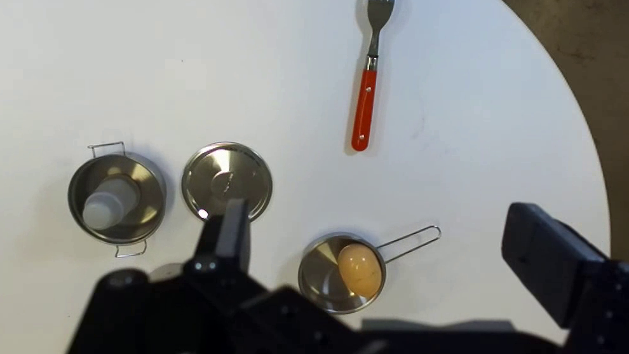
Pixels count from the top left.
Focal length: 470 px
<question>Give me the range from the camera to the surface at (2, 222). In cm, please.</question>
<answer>Approximately 50.5 cm</answer>
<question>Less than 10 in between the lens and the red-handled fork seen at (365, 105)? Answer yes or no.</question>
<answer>No</answer>
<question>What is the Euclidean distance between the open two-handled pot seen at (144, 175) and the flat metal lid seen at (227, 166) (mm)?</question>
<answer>Approximately 87 mm</answer>
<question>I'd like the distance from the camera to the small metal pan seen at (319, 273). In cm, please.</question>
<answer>Approximately 53.0 cm</answer>
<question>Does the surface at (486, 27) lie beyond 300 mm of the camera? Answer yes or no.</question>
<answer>Yes</answer>
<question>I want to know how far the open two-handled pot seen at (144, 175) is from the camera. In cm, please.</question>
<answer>Approximately 48.0 cm</answer>
